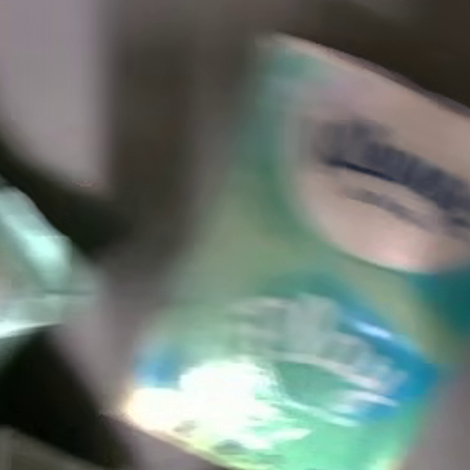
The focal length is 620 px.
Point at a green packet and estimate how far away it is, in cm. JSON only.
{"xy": [389, 208], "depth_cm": 9.7}
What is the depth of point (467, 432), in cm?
13.6
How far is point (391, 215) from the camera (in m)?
0.10
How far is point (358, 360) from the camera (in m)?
0.10
